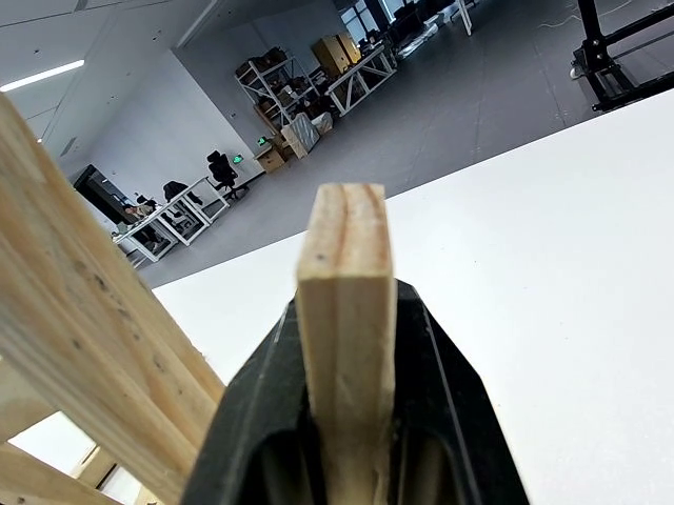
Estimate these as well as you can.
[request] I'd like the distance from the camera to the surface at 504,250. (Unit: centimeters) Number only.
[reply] 21.5
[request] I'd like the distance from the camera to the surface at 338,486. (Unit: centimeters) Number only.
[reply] 6.5
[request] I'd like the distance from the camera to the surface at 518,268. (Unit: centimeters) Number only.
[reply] 19.8
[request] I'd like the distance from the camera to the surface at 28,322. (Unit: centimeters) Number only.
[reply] 7.4
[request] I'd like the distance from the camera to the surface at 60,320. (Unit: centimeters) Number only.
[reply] 7.9
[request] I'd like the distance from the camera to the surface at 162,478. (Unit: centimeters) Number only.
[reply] 9.6
